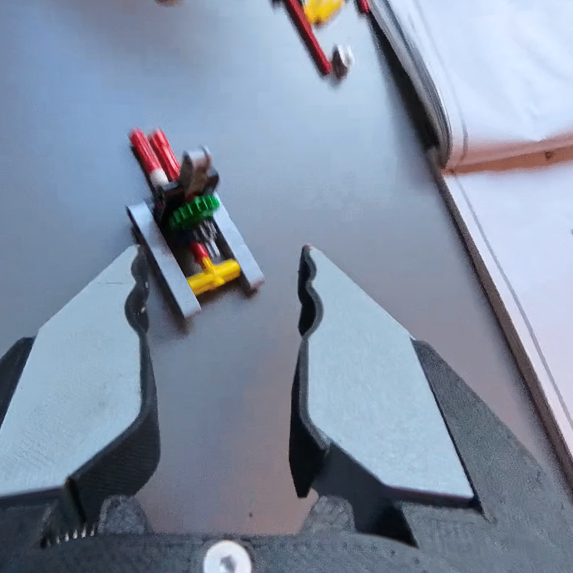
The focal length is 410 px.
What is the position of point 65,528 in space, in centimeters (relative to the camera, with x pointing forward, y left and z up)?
(5.8, 3.5, -3.8)

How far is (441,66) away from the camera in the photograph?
0.229 m

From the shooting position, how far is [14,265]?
15.3 cm

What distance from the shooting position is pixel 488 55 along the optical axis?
9.64 inches

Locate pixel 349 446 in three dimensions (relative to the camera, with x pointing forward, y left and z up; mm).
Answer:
(71, -10, -27)

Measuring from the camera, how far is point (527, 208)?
0.235m

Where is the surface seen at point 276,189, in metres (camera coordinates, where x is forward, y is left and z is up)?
(0.200, 0.008, 0.047)

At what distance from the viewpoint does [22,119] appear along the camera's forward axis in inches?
6.68

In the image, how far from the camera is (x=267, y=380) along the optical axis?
6.81 inches

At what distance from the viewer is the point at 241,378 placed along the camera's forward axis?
6.68 inches

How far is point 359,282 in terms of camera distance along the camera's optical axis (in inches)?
7.84

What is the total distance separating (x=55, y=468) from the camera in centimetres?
5.9
